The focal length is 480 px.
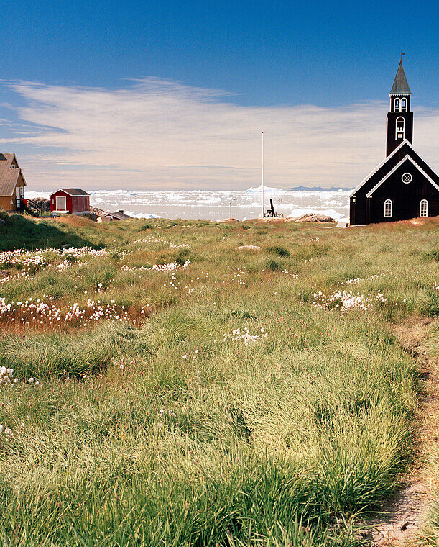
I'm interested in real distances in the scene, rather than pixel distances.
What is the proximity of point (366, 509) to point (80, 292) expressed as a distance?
32.3 feet

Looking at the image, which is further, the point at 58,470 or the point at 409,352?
the point at 409,352

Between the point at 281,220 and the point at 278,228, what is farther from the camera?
the point at 281,220

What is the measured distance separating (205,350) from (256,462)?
345 cm

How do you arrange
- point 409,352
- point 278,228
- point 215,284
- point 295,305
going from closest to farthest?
point 409,352 < point 295,305 < point 215,284 < point 278,228

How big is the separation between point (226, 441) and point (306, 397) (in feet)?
3.18

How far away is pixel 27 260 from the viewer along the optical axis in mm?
15561

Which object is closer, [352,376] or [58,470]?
[58,470]

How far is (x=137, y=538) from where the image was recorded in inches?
102

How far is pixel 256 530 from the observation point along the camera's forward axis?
264 cm

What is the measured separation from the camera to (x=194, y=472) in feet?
10.4

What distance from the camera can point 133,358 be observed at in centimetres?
666

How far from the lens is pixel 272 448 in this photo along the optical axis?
3710mm

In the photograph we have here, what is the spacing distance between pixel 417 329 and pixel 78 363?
5.67 m

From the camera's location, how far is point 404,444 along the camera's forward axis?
3.88 meters

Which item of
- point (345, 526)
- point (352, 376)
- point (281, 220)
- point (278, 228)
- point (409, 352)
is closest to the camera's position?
point (345, 526)

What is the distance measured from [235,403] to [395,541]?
2078mm

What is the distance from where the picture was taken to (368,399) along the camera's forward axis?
14.9 feet

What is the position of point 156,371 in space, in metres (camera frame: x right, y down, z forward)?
(-0.75, 1.17, 5.72)

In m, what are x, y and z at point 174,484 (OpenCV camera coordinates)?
(-0.30, 1.38, 3.08)

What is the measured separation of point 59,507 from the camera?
304cm

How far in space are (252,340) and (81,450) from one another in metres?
3.31

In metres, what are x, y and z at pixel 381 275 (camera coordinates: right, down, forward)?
(4.02, 0.05, 11.78)
